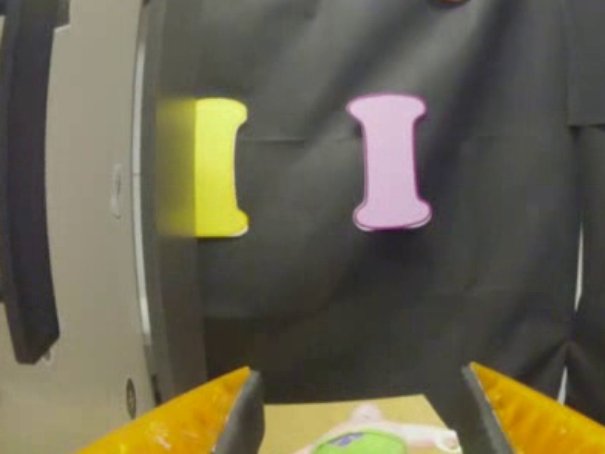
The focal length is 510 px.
**Need depth of the spot at pixel (449, 257) from the camera. I need it in centimetres.**
103.5

**depth from camera for the spot at pixel (337, 394)
I need it in centimetres.**
108.8

**Given the spot at pixel (286, 178) and the spot at pixel (40, 426), return the one closer to the camera.**
spot at pixel (40, 426)

**the depth at the spot at pixel (196, 199)? I need it in centimetres.**
100.4

**Depth reading at the spot at pixel (170, 391)? I need it in centimetres.**
50.6

**The spot at pixel (337, 394) and the spot at pixel (449, 257): distance? I need it in centimetres.**
44.4

